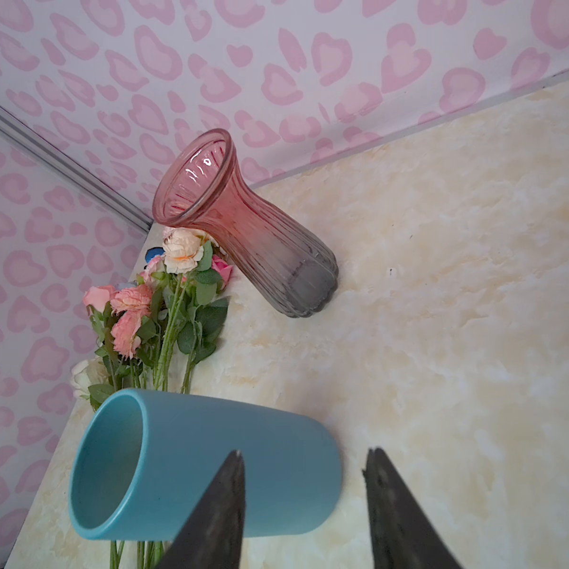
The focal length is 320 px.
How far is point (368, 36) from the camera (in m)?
0.406
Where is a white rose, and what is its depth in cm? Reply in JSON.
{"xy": [184, 252], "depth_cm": 50.8}
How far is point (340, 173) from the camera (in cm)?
51.3
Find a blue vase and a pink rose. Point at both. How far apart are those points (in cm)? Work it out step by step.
Blue vase: at (159, 441), depth ≈ 17.3 cm
Pink rose: at (98, 295), depth ≈ 56.2 cm
Gap across the image ≈ 28.9 cm
Depth gap = 56.2 - 17.3 = 38.9 cm
Straight-line distance = √(gap across the image² + depth gap²) = √(28.9² + 38.9²) = 48.5 cm
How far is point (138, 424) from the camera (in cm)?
21.5
